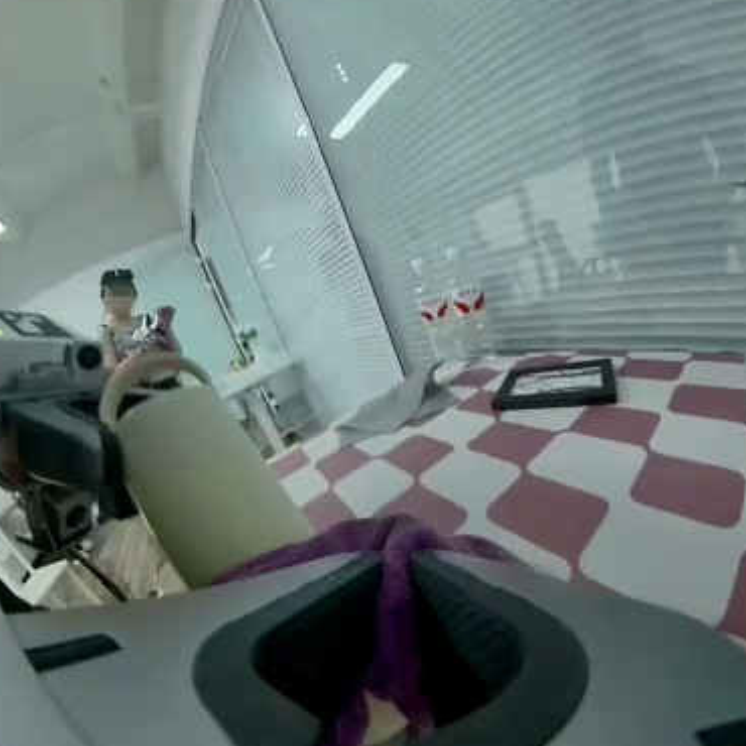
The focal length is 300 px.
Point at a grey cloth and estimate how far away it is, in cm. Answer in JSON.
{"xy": [416, 400], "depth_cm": 48.9}
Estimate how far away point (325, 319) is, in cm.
118.2
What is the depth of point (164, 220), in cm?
251.0
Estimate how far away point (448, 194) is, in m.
0.538
